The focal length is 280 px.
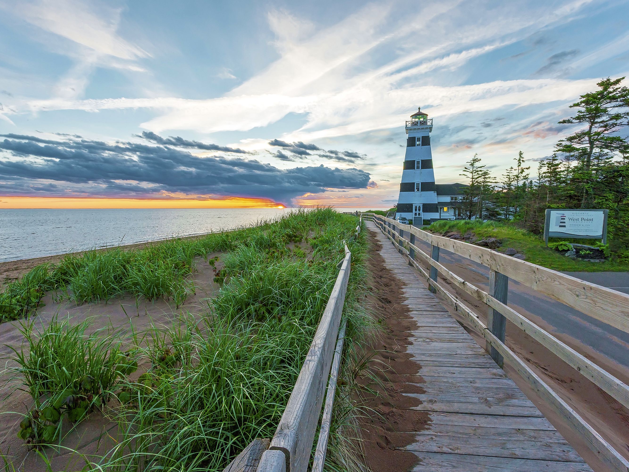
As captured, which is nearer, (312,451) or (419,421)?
(312,451)

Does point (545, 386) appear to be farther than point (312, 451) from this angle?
Yes

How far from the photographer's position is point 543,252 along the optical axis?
1415 centimetres

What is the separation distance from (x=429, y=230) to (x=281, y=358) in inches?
990

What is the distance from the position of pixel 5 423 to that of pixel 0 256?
74.2 feet

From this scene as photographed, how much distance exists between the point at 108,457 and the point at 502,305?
3782 mm

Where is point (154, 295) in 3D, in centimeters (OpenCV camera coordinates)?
(-261, 97, 442)

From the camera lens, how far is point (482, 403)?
272 centimetres

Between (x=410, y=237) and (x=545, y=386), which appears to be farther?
(x=410, y=237)

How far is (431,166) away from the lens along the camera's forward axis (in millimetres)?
33416

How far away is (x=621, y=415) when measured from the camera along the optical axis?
11.8 feet

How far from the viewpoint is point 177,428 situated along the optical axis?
1765 mm

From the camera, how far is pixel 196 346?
97.0 inches

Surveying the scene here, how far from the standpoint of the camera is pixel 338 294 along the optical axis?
2.66 metres

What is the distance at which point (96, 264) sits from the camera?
4.71 meters

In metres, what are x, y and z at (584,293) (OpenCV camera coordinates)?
(1.86, 0.40, 1.99)

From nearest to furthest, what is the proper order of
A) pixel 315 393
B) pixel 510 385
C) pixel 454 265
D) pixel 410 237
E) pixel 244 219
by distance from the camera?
pixel 315 393, pixel 510 385, pixel 410 237, pixel 454 265, pixel 244 219

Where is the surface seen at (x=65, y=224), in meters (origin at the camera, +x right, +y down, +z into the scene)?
(-44.75, -1.94, 48.38)

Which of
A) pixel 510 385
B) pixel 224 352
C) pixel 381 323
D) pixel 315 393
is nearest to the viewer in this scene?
pixel 315 393

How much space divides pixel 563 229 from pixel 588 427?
15.6 meters

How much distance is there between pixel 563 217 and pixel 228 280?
16177 mm

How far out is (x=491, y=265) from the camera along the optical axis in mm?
3424

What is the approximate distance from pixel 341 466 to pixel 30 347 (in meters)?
2.60
